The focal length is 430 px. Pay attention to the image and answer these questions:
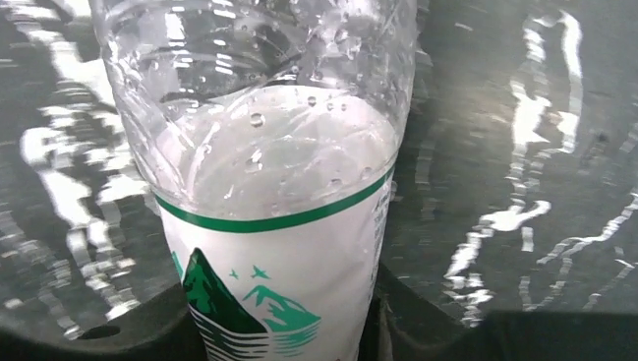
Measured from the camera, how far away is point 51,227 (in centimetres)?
21.2

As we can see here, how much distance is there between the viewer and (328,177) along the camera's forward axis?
83 millimetres

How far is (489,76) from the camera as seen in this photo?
0.454 feet

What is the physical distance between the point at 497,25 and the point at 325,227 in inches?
3.60

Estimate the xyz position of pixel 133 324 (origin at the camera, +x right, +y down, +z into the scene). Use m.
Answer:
(-0.034, 0.027, 0.077)

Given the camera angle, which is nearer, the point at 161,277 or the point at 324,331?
the point at 324,331

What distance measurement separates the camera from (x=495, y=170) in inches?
6.01

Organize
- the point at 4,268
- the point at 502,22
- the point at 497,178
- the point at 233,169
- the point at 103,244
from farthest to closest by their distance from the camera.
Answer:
1. the point at 4,268
2. the point at 103,244
3. the point at 497,178
4. the point at 502,22
5. the point at 233,169

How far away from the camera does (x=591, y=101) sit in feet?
0.446

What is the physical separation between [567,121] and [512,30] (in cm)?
3.6

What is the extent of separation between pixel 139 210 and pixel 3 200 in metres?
0.075

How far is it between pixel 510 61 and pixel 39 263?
24.4 centimetres

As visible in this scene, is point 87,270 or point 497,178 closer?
point 497,178

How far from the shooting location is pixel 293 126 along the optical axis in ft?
0.288

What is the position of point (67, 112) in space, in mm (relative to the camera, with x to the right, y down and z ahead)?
(-104, -28, 177)

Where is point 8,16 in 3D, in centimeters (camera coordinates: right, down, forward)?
(-11.6, -6.1, 16.2)

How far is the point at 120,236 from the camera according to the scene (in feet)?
0.673

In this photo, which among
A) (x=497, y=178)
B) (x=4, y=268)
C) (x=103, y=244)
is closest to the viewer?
(x=497, y=178)

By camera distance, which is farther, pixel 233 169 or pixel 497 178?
pixel 497 178

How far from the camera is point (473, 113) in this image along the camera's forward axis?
0.476ft

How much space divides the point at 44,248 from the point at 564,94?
0.246m

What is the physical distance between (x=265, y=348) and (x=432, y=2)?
0.359ft

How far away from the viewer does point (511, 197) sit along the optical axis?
0.512 ft
